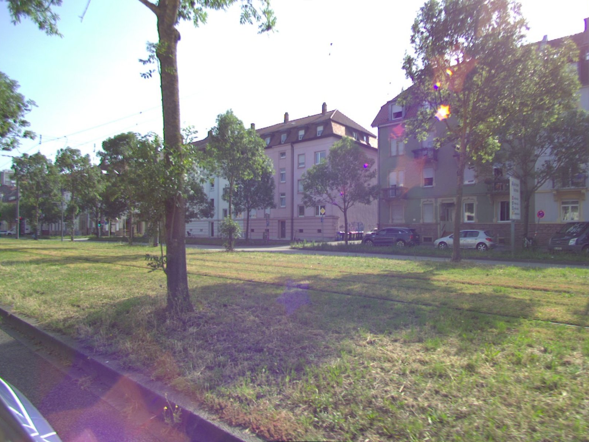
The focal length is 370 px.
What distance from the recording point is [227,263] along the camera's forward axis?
47.0ft

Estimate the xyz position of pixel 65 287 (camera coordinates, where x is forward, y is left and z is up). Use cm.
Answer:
(825, 499, -140)

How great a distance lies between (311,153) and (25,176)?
119 ft

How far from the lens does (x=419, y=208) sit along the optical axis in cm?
3546

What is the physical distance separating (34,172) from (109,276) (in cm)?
4419

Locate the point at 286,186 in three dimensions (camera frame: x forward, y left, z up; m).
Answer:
(46.93, 1.00, 4.31)

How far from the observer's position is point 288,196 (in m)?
46.6

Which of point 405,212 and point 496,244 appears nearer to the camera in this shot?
point 496,244

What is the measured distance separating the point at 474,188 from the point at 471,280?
26.3 m

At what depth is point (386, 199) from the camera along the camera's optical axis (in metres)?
36.6

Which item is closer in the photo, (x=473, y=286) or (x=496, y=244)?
(x=473, y=286)

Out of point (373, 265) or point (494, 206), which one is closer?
point (373, 265)

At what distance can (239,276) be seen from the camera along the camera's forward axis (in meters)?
10.0

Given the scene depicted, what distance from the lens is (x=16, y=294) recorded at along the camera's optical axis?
747cm

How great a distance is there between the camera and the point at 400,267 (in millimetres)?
12592

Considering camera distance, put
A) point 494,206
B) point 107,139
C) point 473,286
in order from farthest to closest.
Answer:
point 494,206 → point 107,139 → point 473,286

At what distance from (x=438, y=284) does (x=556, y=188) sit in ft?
82.9

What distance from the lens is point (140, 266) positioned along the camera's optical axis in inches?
529

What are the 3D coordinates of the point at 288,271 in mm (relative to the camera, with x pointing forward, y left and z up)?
(11212, 164, -1494)

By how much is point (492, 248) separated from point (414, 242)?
576cm

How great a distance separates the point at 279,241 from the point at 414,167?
19.5 meters

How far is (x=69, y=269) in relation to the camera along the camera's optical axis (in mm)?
12334

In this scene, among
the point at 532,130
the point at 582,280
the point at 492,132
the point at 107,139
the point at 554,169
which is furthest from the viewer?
the point at 107,139
